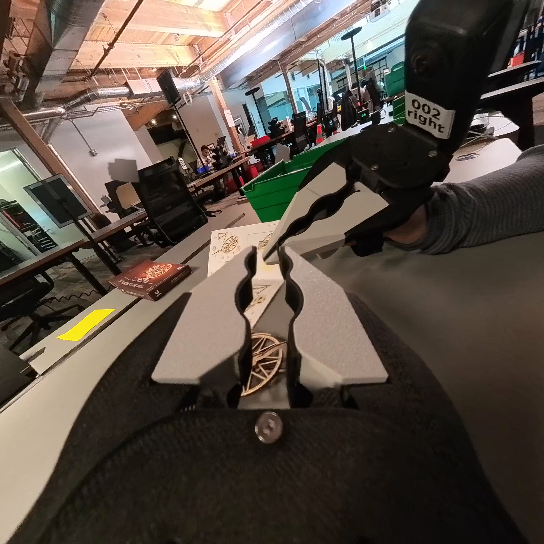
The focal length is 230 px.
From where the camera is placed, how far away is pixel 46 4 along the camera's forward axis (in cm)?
239.9

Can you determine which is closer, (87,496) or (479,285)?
(87,496)

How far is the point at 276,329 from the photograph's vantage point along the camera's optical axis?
0.24 meters

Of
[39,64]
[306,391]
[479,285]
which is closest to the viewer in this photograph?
[306,391]

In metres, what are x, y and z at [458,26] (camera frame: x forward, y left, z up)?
(0.109, -0.089, 0.118)

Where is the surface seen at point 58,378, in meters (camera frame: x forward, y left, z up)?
(0.319, 0.298, -0.148)

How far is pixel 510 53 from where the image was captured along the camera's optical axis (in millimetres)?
1397

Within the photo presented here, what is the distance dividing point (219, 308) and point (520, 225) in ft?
1.00

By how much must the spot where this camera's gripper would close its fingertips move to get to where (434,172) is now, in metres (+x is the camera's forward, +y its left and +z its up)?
(0.016, -0.120, 0.059)

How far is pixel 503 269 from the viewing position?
0.20m

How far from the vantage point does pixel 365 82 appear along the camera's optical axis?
142.50 inches

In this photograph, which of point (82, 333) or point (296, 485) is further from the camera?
point (82, 333)

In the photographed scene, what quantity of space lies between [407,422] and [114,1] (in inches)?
218.96

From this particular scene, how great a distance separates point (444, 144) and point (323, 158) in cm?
9.0

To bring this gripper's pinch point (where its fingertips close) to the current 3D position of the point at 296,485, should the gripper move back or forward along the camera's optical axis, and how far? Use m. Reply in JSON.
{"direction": "back", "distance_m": 0.110}

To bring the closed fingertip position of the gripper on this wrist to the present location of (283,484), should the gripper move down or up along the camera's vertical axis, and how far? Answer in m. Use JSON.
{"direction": "down", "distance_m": 0.054}

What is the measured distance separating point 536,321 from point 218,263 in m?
0.36

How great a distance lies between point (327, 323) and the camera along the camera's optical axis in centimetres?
8.1

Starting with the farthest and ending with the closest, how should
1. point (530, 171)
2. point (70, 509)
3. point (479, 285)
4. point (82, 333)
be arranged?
1. point (82, 333)
2. point (530, 171)
3. point (479, 285)
4. point (70, 509)

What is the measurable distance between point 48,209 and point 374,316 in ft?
7.49

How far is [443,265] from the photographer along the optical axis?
0.23 meters

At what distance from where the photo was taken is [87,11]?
96.28 inches

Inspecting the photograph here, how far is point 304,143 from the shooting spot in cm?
453.5

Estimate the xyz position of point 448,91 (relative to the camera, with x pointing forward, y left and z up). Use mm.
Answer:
(137, -106, 108)

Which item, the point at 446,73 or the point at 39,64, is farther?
the point at 39,64

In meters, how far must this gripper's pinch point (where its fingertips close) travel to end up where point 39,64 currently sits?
5.04

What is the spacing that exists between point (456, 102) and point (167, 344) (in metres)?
0.20
